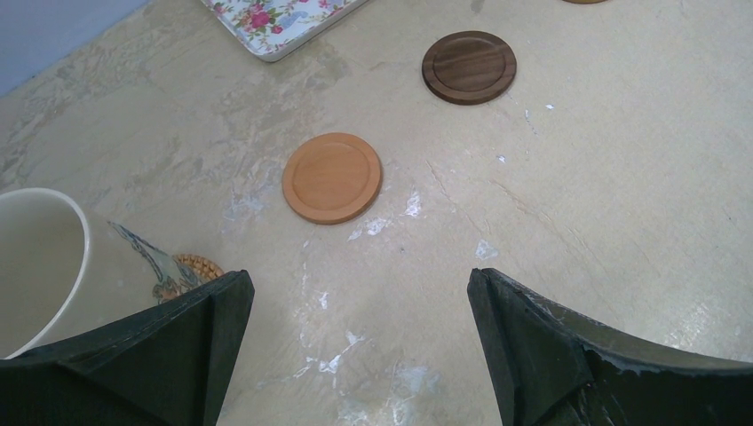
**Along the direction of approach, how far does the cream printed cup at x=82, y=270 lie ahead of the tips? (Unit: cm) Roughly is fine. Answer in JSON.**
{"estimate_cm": 2}

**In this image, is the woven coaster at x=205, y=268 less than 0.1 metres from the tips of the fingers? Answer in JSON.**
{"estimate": false}

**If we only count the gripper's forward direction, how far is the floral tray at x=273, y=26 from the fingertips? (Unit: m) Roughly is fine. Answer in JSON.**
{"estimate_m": 0.37}

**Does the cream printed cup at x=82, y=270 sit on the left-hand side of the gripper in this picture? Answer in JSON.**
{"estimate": true}

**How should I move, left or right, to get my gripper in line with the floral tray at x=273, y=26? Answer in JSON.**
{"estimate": "left"}

